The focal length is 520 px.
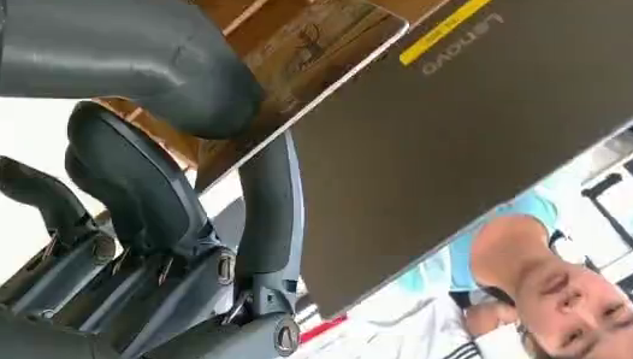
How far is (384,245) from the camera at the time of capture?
0.331 metres

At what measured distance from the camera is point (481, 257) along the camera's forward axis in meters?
0.892

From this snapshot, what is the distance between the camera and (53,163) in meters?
0.401

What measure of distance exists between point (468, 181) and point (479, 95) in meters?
0.056

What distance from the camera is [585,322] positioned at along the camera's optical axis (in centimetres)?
78.0

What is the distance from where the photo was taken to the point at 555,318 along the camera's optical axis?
799 mm

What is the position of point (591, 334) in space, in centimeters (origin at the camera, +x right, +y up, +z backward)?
(39.0, -22.3, -77.5)

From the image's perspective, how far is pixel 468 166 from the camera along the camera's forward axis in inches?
12.87

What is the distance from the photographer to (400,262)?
0.323 meters

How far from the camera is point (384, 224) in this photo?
0.335 metres

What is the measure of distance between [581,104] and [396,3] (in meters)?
0.124

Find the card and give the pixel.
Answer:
(311, 62)

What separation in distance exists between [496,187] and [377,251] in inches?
3.09

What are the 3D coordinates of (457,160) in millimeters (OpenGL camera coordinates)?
(85, 11, -331)
